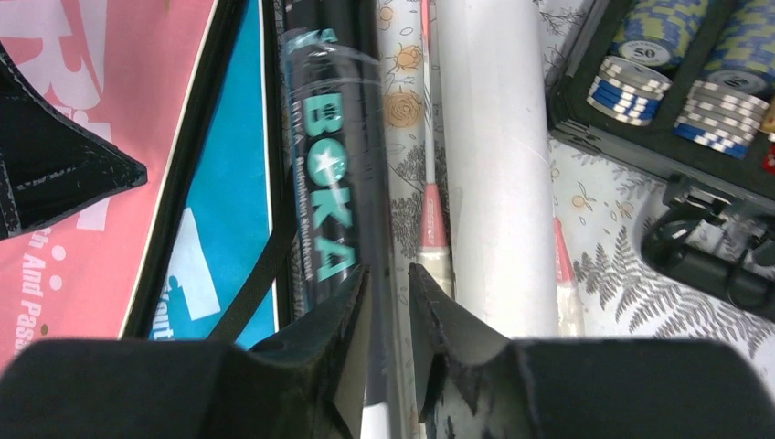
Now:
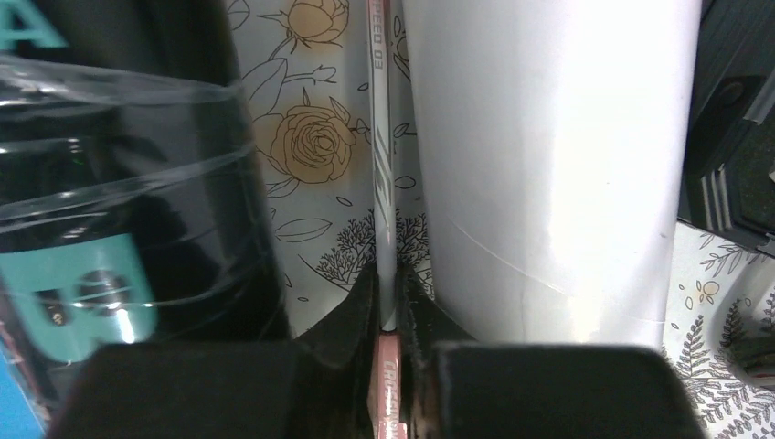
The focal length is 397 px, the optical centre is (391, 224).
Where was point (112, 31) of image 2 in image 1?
[350, 39]
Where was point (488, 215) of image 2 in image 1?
[458, 104]
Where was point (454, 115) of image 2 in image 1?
[448, 71]
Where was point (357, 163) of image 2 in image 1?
[420, 118]
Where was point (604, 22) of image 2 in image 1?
[491, 36]
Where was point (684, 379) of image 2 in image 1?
[621, 274]
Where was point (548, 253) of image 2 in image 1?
[479, 115]
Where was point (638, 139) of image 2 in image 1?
[510, 73]
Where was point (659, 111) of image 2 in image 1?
[518, 65]
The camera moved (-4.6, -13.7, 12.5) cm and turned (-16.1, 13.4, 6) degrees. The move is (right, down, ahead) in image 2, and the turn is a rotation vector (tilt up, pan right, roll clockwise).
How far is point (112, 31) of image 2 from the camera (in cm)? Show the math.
In image 1: (350, 39)
Lens distortion: small
Corrected for the turn = (350, 39) rotated by (16.1, -13.4, -6) degrees = (200, -130)
Disparity in y = -130 − 31 = -161 px
Pixels from centre = -130 − 224 = -354 px
Depth = (focal length × move down − pixels from centre × move ahead) ÷ disparity = (397 × (-13.7) − (-354) × 12.5) ÷ (-161) = (-5438.9 − (-4425)) ÷ (-161) = -1013.9 ÷ (-161) = 6.3 cm
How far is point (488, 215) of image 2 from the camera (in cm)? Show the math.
In image 1: (458, 104)
Lens distortion: small
Corrected for the turn = (458, 104) rotated by (16.1, -13.4, -6) degrees = (346, -34)
Disparity in y = -34 − 215 = -249 px
Pixels from centre = -34 − 224 = -258 px
Depth = (focal length × move down − pixels from centre × move ahead) ÷ disparity = (397 × (-13.7) − (-258) × 12.5) ÷ (-249) = (-5438.9 − (-3225)) ÷ (-249) = -2213.9 ÷ (-249) = 8.9 cm
